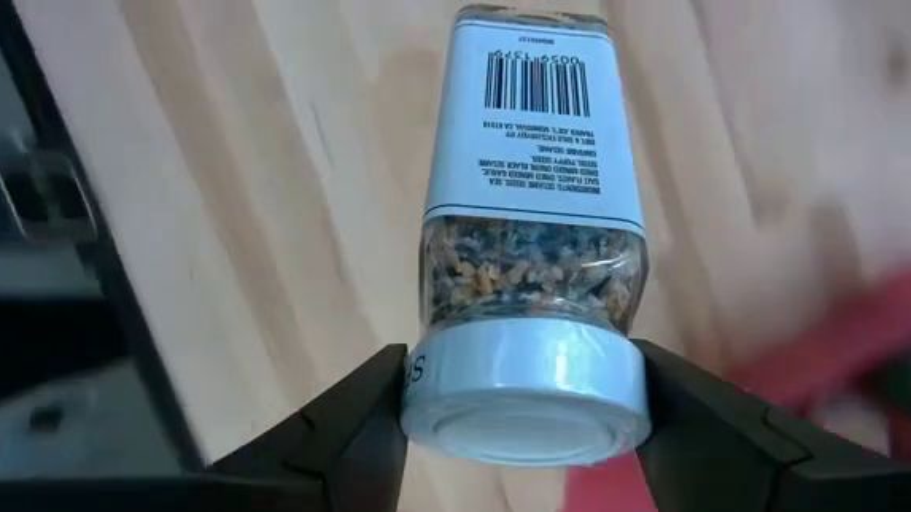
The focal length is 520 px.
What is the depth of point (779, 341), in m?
0.28
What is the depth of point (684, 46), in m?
0.27
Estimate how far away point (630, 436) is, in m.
0.09
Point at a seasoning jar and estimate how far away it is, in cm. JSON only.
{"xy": [523, 396], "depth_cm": 7.8}
